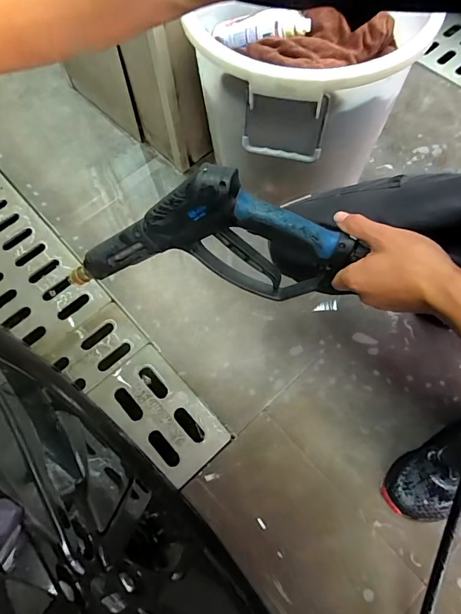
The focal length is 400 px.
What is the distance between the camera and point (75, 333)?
83.3 cm

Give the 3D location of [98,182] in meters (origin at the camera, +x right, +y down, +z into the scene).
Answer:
(-0.339, -0.321, 1.023)

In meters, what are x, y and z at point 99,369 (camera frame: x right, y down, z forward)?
(-0.263, 0.125, 0.801)

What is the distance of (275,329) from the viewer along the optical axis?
811 mm

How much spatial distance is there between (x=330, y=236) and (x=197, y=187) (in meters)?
0.139

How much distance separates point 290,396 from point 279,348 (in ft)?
0.322

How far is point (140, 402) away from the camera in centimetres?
76.8

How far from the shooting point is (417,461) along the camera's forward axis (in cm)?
65.3

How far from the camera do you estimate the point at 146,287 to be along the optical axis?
0.867m

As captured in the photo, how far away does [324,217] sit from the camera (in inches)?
21.46

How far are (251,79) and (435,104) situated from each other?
2.614 feet

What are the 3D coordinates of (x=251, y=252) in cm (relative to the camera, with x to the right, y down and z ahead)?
(2.4, -6.0, 44.2)

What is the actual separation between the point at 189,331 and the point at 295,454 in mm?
314

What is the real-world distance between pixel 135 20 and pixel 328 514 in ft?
2.371

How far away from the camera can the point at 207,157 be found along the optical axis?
3.397ft

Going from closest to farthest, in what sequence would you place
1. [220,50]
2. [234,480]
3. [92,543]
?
[92,543] < [220,50] < [234,480]

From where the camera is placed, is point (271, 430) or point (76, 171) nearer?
point (271, 430)

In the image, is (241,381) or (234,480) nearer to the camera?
(234,480)

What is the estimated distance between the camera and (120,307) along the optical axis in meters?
0.855

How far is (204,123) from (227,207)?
62.0 centimetres

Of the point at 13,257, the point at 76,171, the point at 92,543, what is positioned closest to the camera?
the point at 92,543

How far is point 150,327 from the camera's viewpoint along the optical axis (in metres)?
0.835

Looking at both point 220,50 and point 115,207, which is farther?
point 115,207
